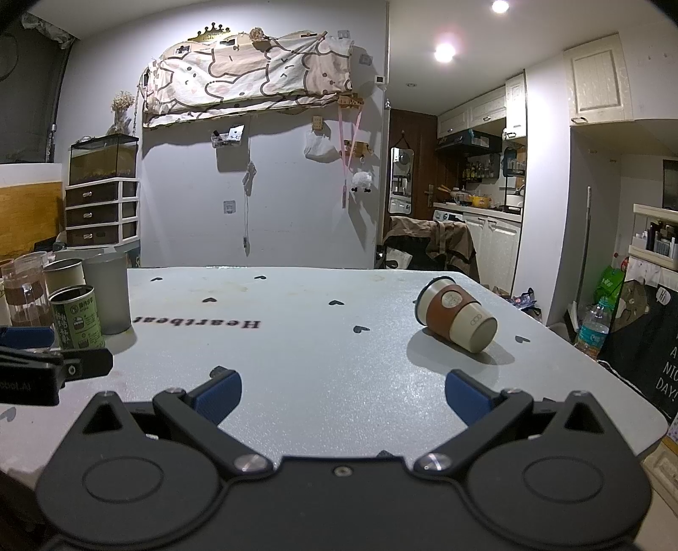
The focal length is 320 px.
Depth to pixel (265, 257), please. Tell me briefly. Maybe 138.1 centimeters.
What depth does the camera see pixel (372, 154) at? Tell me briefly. Depth: 127.8 centimeters.
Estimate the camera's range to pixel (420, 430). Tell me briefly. About 25.9 centimeters.
